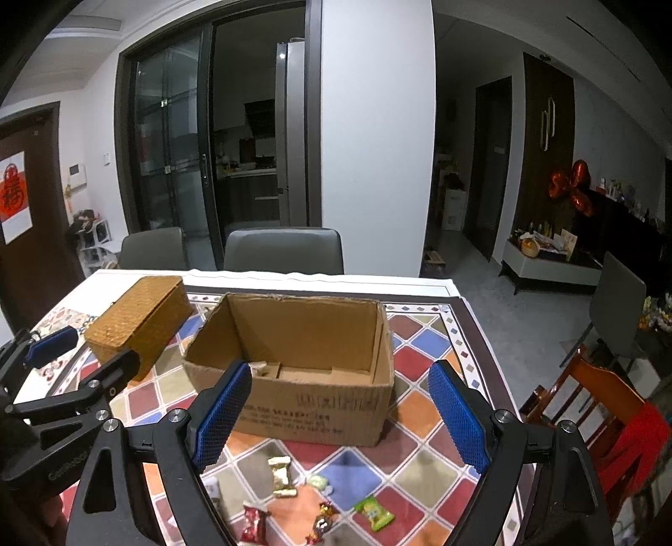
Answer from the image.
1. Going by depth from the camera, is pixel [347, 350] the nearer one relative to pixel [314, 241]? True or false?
True.
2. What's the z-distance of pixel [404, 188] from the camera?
That's 4.2 feet.
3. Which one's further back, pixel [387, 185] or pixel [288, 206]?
Pixel [288, 206] is the farther one.
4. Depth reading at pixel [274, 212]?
Roughly 10.9 feet.
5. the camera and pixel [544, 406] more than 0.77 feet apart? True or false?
True.
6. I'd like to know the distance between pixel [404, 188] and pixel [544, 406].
I'd say 4.0 feet.
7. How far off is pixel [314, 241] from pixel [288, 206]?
~3.3 feet
